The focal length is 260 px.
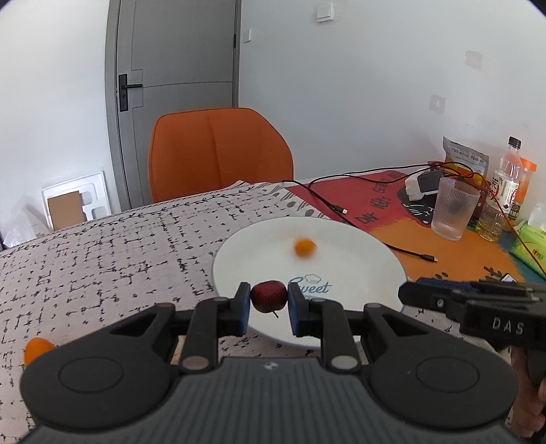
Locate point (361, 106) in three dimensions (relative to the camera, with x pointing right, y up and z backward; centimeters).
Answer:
(34.1, 45.7, -83.4)

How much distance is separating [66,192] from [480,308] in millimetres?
1784

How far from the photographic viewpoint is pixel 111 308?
22.5cm

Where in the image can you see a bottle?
(508, 174)

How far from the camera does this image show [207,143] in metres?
0.73

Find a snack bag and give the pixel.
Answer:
[464, 158]

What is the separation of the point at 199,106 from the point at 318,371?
1.72 meters

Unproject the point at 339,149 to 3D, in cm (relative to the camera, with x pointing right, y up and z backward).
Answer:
(28.8, 32.9, -100.1)

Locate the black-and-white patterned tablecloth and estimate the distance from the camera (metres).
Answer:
(112, 249), 0.318 metres

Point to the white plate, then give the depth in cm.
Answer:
[358, 252], 30.5 cm

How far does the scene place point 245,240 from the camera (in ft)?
0.99

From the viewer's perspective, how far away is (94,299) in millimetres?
231

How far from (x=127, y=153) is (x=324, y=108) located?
1184 millimetres

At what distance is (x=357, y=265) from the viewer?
0.30m

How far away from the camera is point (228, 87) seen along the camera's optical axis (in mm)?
1530

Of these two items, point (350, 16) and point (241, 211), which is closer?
point (241, 211)

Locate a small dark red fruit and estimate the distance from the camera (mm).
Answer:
(269, 295), 134 mm

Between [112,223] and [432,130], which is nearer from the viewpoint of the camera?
[112,223]

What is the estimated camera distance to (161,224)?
38.0cm

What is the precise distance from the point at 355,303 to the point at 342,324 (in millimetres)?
185

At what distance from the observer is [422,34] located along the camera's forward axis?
51.1 centimetres

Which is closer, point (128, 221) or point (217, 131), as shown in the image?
point (128, 221)
